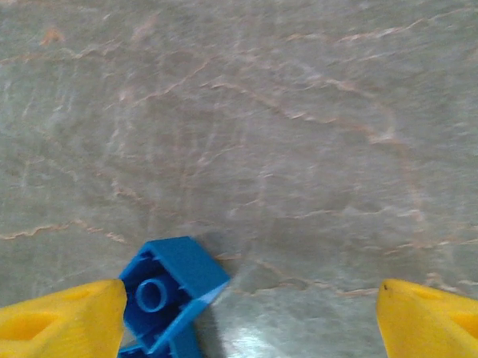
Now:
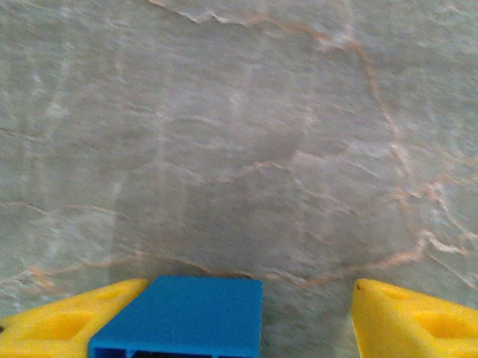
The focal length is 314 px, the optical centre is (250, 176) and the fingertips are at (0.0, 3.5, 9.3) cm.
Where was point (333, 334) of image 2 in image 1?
[359, 333]
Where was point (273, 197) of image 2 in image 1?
[329, 233]
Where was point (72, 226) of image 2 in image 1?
[201, 232]
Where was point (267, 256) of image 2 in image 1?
[320, 271]
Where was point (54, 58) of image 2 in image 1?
[206, 131]
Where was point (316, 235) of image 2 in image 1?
[354, 262]
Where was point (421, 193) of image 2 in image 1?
[432, 246]
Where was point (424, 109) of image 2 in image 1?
[439, 189]
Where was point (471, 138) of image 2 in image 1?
[474, 213]
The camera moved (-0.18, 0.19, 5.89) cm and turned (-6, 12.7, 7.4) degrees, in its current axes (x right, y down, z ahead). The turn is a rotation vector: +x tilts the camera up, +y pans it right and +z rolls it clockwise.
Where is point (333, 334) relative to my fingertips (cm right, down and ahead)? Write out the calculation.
In image 1: (359, 333)
Lens distortion: small
Without the rotation = (359, 333) rotated by (6, -12.7, -7.4) degrees = (298, 277)
Disparity in y = 277 - 334 = -57 px
Pixels from centre = 277 - 176 = 101 px
Depth = (focal length * move down - pixels from centre * move ahead) / disparity = (314 * 0.19 - 101 * 5.89) / (-57) = (59.66 - 594.89) / (-57) = -535.23 / (-57) = 9.4 cm
Right of the camera = (x - centre x) * depth / focal length = (333 - 250) * 9.4 / 314 = 2.5 cm
Down from the camera = (y - centre y) * depth / focal length = (334 - 176) * 9.4 / 314 = 4.7 cm
From the fingertips = (right, down, depth) - fingertips = (2.5, 4.7, 9.4) - (0.0, 3.5, 9.3) = (2.5, 1.2, 0.1) cm
Between the fingers? maybe
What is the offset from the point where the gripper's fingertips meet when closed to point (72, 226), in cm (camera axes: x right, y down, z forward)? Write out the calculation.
In image 1: (201, 232)
Lens distortion: small
Without the rotation = (201, 232) rotated by (6, -12.7, -7.4) degrees = (133, 212)
Disparity in x = 133 - 72 = 61 px
Pixels from centre = 133 - 250 = -117 px
Depth = (focal length * move right - pixels from centre * move ahead) / disparity = (314 * (-0.18) - (-117) * 5.89) / 61 = (-56.52 - (-689.13)) / 61 = 632.61 / 61 = 10.4 cm
Right of the camera = (x - centre x) * depth / focal length = (72 - 250) * 10.4 / 314 = -5.9 cm
Down from the camera = (y - centre y) * depth / focal length = (226 - 176) * 10.4 / 314 = 1.7 cm
From the fingertips = (right, down, depth) - fingertips = (-5.9, 1.7, 10.4) - (0.0, 3.5, 9.3) = (-5.9, -1.8, 1.1) cm
Between the fingers? no
